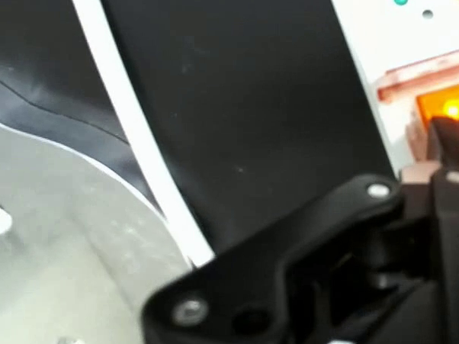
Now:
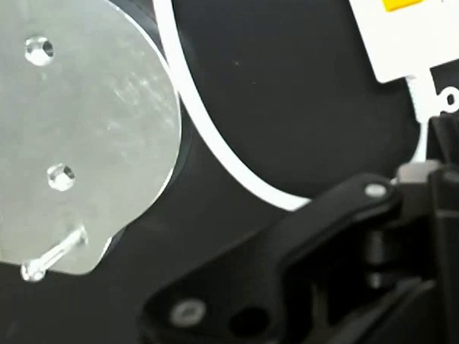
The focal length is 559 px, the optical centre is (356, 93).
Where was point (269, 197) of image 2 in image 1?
hidden
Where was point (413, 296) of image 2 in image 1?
on the gripper
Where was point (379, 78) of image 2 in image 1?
hidden
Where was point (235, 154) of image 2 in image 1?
hidden
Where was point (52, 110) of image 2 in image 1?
[33, 280]
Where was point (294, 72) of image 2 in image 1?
[319, 166]
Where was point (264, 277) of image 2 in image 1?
on the gripper
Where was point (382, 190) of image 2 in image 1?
on the gripper
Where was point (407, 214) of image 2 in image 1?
on the gripper
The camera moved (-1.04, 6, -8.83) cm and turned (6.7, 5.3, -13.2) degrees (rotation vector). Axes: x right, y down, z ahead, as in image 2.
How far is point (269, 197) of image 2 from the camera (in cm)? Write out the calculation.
Match in image 1: hidden, so can't triangulate
Depth ≈ 30.7 cm
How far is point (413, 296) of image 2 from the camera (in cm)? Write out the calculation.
Match in image 1: it moves with the camera, so can't triangulate
Depth ≈ 9.3 cm
